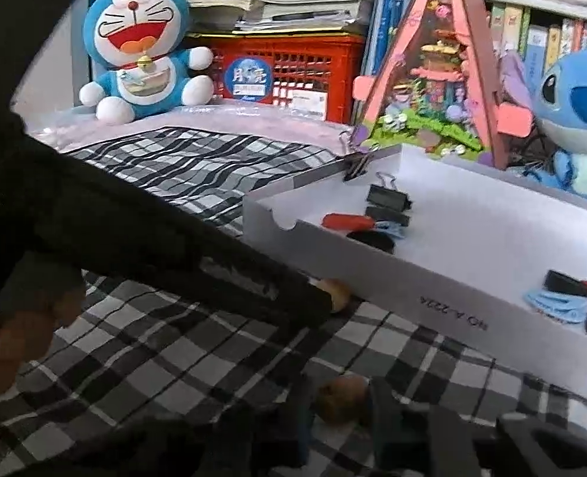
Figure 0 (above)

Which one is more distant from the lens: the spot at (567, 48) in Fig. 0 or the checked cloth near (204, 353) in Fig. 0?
spot at (567, 48) in Fig. 0
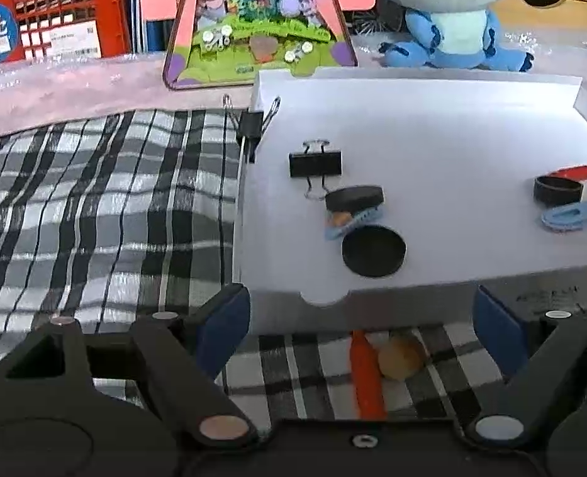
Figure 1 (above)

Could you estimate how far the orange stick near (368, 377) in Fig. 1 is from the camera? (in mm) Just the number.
192
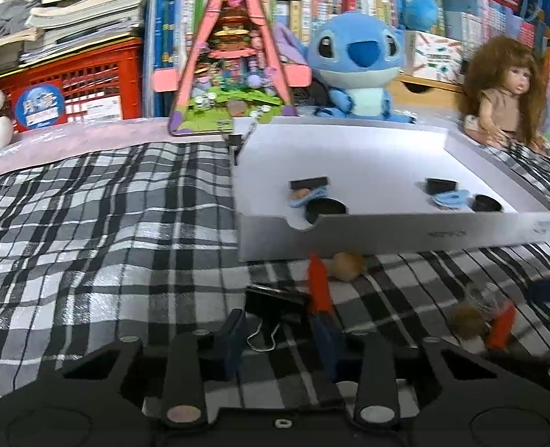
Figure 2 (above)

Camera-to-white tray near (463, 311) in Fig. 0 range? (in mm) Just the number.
197
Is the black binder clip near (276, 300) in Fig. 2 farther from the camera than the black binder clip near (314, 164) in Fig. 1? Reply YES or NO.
NO.
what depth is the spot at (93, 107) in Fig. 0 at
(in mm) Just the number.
645
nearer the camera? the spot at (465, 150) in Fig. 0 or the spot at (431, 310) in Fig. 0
spot at (431, 310) in Fig. 0
